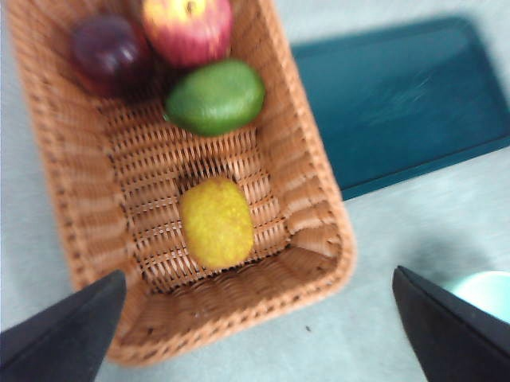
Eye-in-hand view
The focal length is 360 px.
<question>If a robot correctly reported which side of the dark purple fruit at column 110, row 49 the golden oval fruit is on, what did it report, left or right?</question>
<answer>Right.</answer>
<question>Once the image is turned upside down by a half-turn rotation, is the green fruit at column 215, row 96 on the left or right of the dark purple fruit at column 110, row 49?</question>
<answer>Left.</answer>
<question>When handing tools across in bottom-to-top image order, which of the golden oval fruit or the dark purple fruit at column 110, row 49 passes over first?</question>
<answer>The golden oval fruit.</answer>
